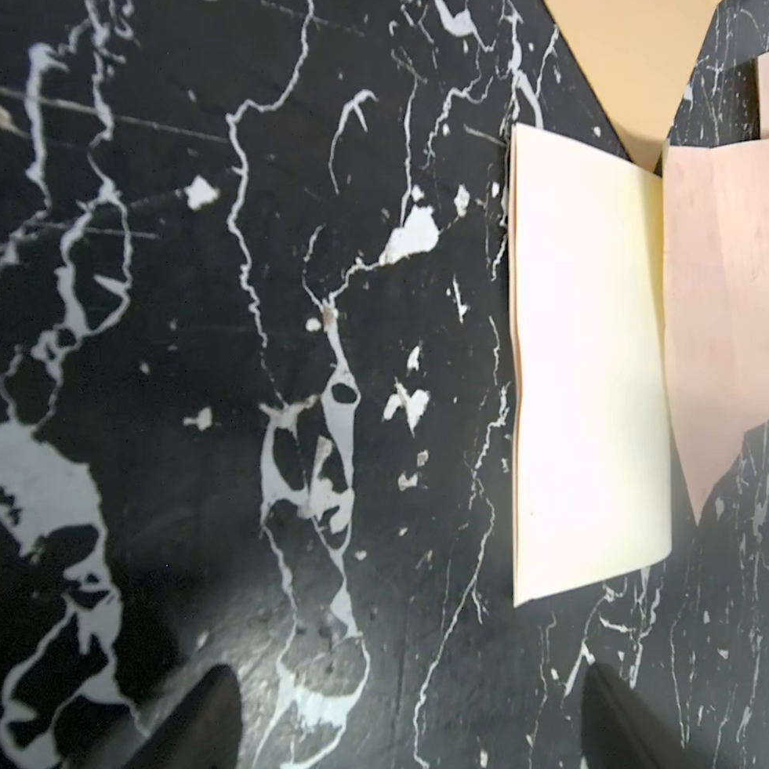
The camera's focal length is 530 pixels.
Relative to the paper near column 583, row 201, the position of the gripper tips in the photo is lower.
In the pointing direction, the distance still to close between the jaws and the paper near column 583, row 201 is 137 millimeters.
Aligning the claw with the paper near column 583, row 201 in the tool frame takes 62 millimeters right and 60 millimeters up.
